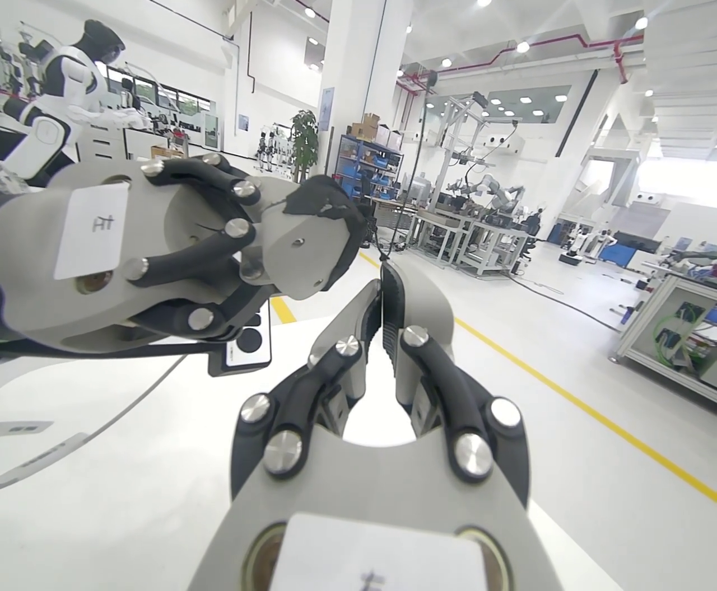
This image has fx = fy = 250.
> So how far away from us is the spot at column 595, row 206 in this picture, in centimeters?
707.7 cm.
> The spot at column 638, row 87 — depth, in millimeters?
6858 mm.
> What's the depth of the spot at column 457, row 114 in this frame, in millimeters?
3978 mm.
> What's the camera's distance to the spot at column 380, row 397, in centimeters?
51.3 cm.
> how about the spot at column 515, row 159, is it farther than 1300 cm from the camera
No.
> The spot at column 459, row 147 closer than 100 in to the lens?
No.
